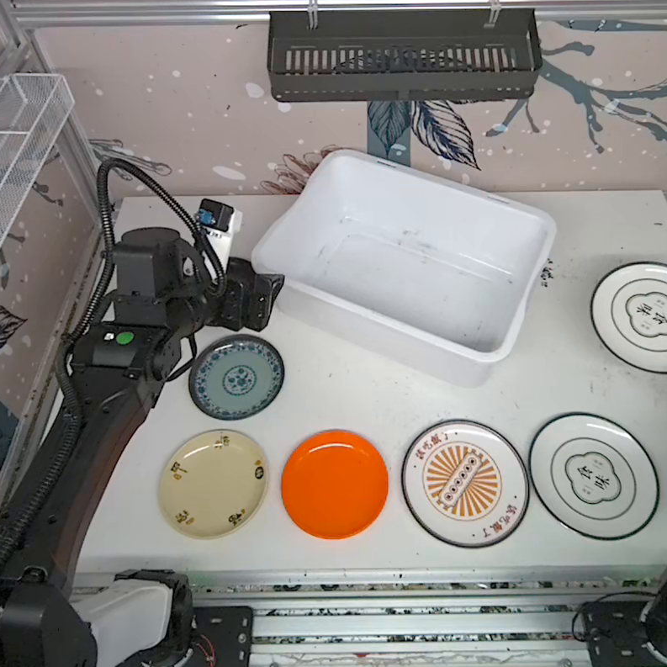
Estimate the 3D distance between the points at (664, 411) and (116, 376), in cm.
81.8
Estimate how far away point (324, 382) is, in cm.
97.8
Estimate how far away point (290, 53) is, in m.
0.96
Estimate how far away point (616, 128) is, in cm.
115.5
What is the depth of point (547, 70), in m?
1.06
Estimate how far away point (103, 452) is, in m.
0.49
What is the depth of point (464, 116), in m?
1.14
